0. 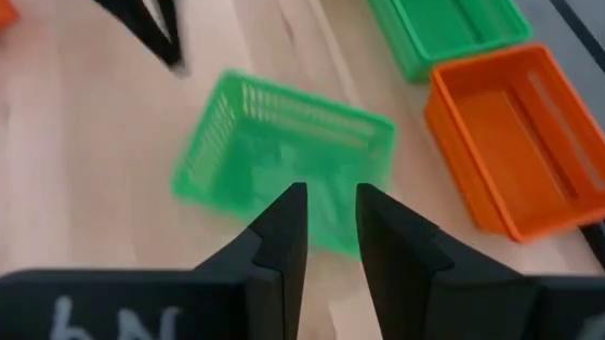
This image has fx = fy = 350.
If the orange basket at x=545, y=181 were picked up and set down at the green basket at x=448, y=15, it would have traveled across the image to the left.
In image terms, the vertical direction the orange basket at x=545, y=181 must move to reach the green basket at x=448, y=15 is up.
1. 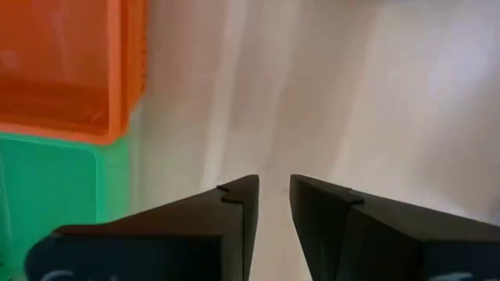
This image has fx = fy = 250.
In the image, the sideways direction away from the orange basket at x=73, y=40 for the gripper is right.
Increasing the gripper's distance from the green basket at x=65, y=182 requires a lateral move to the right.
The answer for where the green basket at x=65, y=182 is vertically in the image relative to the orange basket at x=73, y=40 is down.
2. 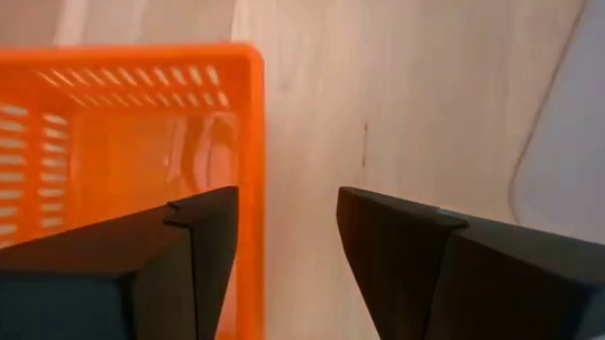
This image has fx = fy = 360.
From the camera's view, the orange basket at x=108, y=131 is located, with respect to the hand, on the left.
